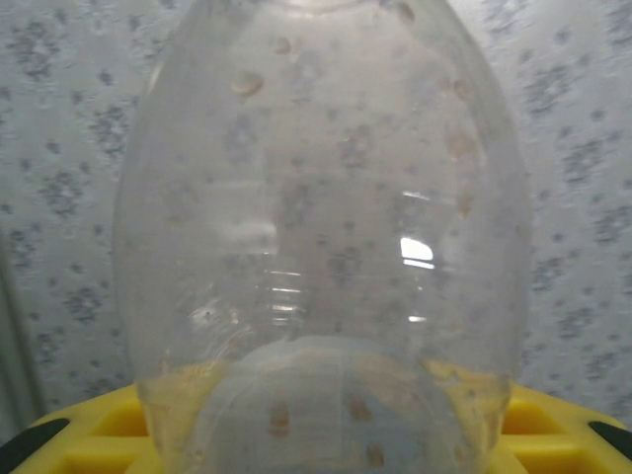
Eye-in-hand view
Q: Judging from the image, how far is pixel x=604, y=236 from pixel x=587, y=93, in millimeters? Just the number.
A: 161
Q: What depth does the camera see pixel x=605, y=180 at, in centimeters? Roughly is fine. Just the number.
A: 40
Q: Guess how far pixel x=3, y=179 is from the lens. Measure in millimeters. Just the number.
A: 375
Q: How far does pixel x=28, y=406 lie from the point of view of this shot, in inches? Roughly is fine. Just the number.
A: 18
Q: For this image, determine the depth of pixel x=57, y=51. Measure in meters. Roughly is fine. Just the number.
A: 0.34
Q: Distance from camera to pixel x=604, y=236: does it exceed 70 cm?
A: no
